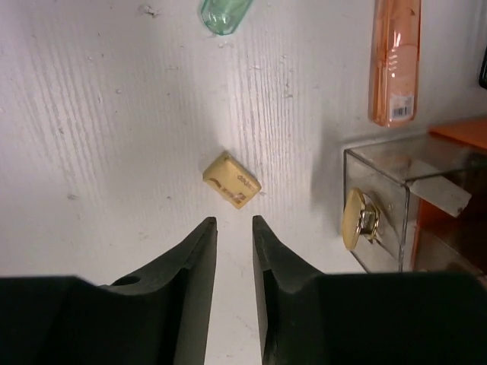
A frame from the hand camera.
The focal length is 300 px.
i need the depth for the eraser 0.190m.
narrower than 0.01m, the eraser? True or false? False.
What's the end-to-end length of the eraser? 0.034m.
